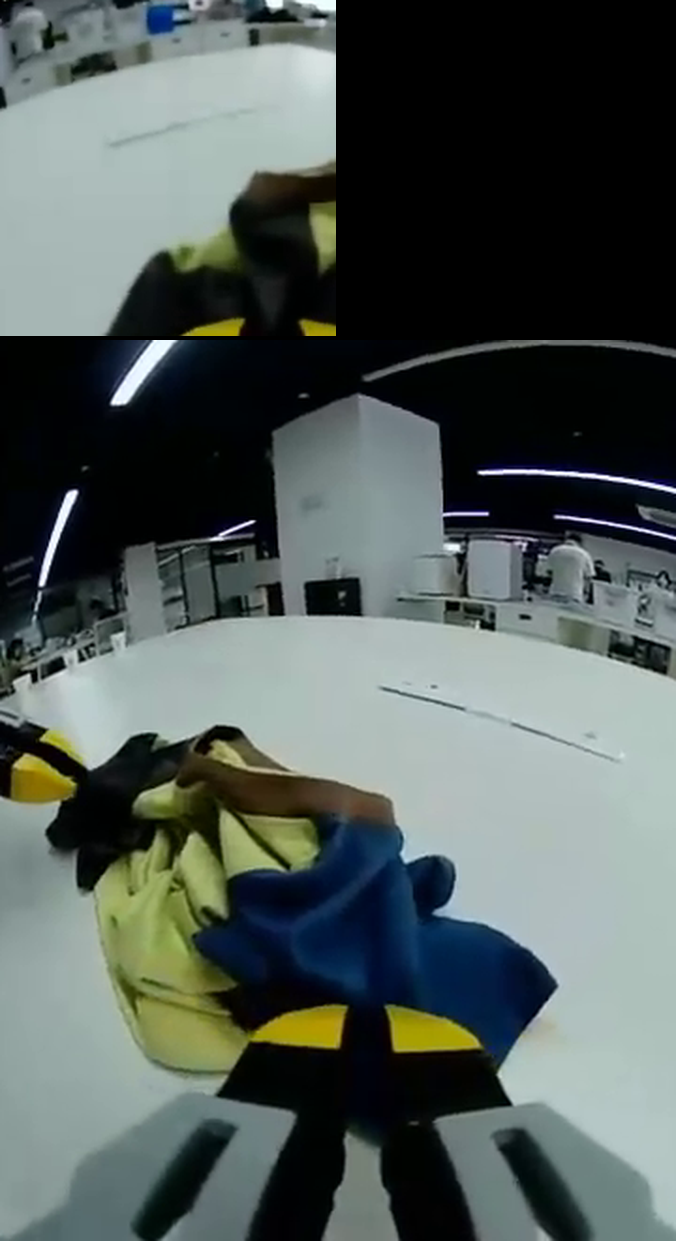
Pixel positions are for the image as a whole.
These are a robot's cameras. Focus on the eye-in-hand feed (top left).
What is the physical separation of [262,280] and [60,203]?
0.25m

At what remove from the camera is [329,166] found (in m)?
0.20

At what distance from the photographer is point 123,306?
0.15 m

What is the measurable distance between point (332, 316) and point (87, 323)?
154mm

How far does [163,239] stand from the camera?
0.787 feet

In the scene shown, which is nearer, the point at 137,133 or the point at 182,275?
the point at 182,275

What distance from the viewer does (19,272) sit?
0.787ft

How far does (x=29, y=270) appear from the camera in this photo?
23.9cm

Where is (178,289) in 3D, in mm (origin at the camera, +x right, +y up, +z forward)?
(3, -59, 142)

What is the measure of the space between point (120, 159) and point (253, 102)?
0.25 meters

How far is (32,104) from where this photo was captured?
817 millimetres

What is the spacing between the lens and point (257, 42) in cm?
301.3

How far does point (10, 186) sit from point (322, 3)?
557.1cm

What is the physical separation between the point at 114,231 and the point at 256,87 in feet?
1.39

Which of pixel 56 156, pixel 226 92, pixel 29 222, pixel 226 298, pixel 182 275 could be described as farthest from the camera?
pixel 226 92

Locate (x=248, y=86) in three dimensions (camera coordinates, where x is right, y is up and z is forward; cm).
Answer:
(15.3, 16.5, 58.0)

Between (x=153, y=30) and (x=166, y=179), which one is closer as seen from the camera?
(x=166, y=179)

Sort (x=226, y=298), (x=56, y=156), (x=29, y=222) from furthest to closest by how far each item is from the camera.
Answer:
(x=56, y=156), (x=29, y=222), (x=226, y=298)

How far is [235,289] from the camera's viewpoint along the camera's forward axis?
13.3 centimetres

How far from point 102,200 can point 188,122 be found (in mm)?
198

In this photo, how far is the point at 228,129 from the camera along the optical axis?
406 millimetres

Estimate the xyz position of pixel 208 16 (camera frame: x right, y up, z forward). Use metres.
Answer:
(0.470, 2.382, 4.367)
